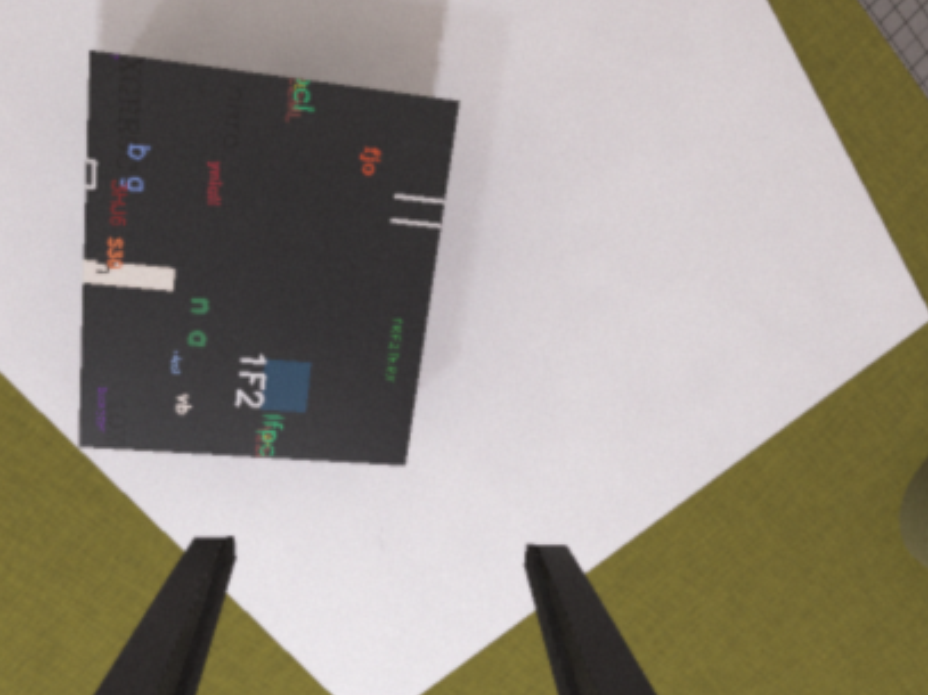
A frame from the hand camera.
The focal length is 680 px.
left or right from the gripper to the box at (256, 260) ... Left
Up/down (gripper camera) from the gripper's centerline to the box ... Up
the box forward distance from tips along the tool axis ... 140 mm
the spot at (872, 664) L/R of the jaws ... Right
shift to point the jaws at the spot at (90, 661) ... 145 mm left, then 202 mm down
